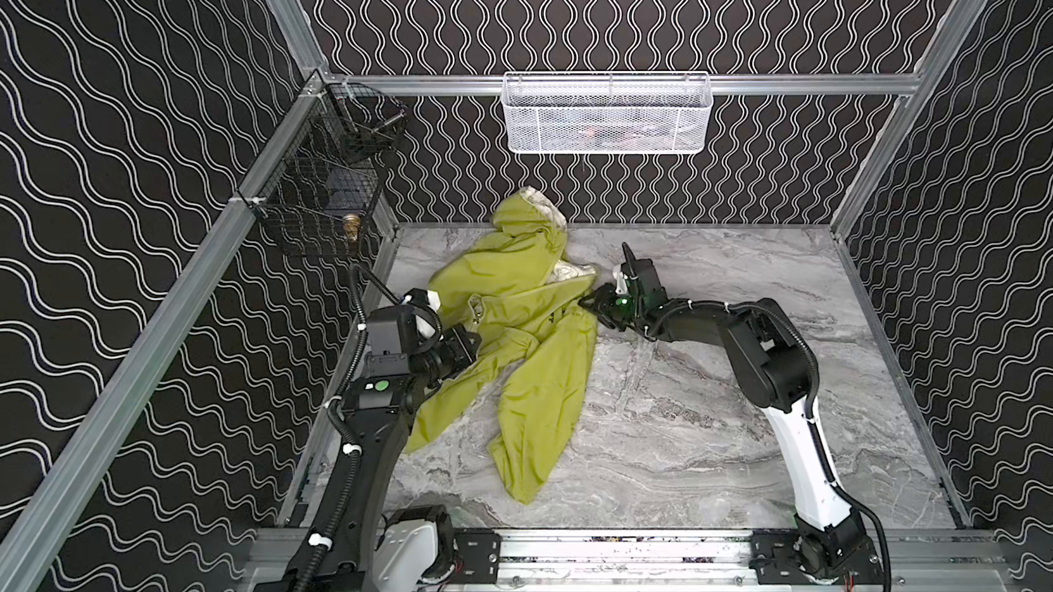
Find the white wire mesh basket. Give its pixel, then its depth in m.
(665, 119), 0.960 m
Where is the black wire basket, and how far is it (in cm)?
(318, 185), 94.9 cm
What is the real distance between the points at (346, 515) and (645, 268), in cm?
59.3
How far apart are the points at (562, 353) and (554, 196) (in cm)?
43.5
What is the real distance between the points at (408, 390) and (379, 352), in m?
0.071
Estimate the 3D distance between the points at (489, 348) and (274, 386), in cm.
37.3
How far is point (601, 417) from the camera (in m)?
0.904
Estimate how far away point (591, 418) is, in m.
0.906
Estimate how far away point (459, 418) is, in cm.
90.4
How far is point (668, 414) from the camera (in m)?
0.912
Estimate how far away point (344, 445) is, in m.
0.508
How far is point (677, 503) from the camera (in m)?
0.814
